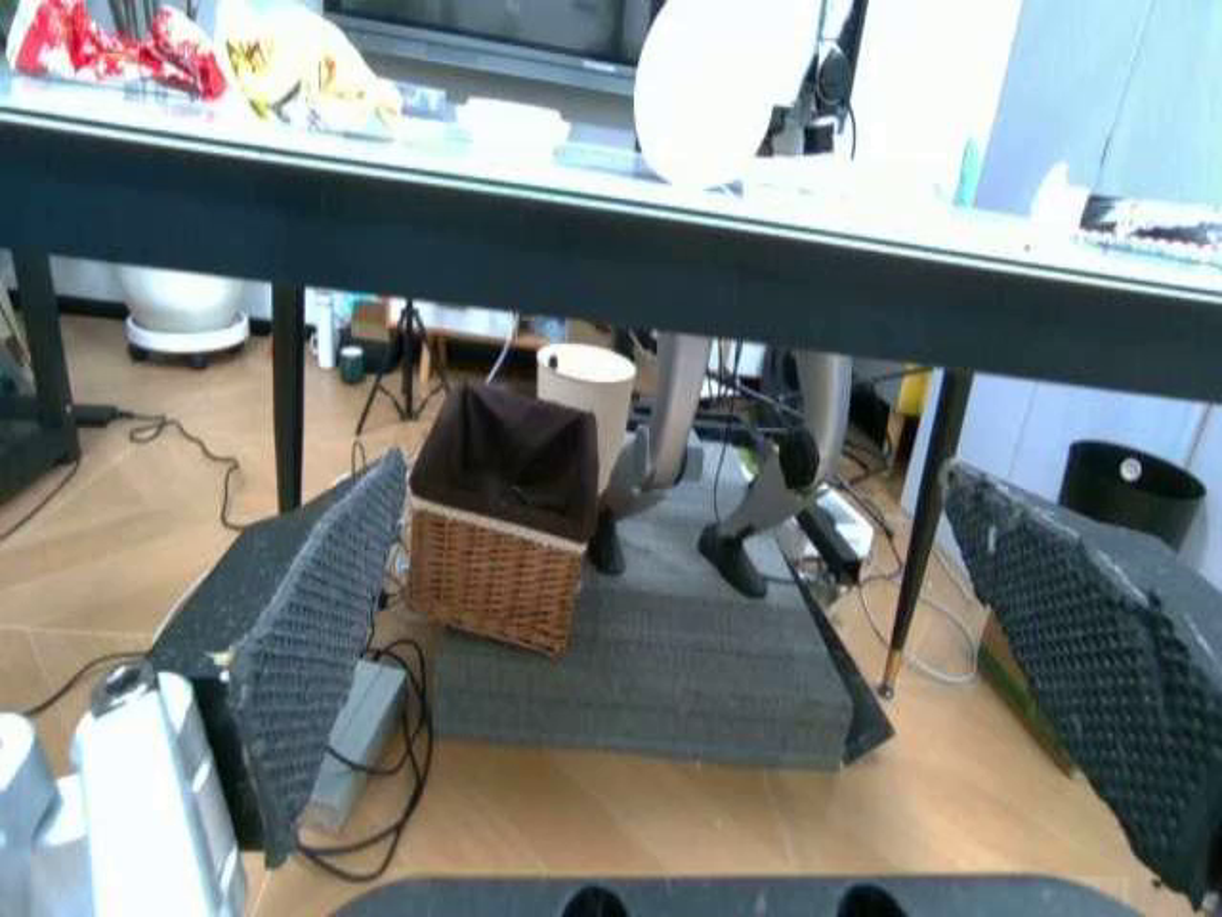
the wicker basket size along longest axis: 28.8 centimetres
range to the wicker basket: 106.8 centimetres
